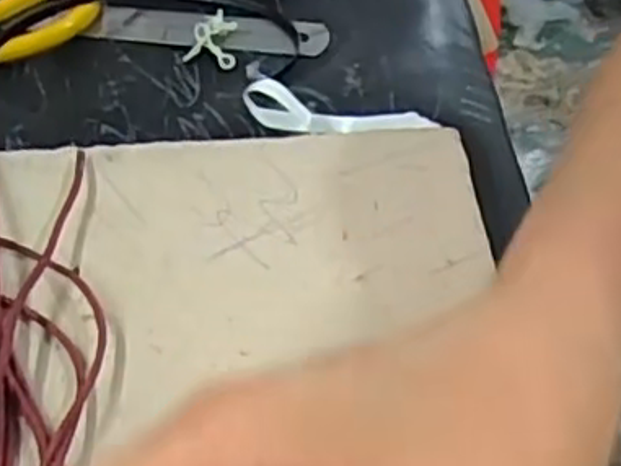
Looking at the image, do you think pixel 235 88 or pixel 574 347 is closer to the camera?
pixel 574 347

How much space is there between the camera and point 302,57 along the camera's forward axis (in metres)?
0.467

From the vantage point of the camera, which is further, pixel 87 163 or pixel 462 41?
pixel 462 41

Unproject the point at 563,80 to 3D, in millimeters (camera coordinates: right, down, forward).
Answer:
(448, -271, 1715)

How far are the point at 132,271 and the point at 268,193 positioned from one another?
6.1 centimetres

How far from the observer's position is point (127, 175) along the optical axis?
37.6 centimetres

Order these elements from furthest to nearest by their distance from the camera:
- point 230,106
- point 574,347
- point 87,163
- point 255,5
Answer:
point 255,5
point 230,106
point 87,163
point 574,347

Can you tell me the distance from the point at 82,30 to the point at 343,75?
5.47 inches

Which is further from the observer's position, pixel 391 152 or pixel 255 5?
pixel 255 5

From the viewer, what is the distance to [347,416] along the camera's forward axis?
176 millimetres

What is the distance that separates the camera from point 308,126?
0.418 meters

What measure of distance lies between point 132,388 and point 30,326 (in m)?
0.044

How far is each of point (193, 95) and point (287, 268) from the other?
139 millimetres

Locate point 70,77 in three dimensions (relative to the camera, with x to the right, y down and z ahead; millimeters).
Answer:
(-115, -74, 456)

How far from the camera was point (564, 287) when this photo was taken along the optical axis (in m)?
0.205

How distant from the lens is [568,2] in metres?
1.895

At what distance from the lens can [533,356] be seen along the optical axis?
0.189 metres

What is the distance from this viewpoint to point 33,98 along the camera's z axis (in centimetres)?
44.3

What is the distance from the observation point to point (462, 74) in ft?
1.510

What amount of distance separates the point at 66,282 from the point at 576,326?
194mm

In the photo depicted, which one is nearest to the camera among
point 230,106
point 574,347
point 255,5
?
point 574,347

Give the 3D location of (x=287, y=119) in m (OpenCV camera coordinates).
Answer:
(-0.010, -0.050, 0.421)

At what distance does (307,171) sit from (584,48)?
1531 millimetres
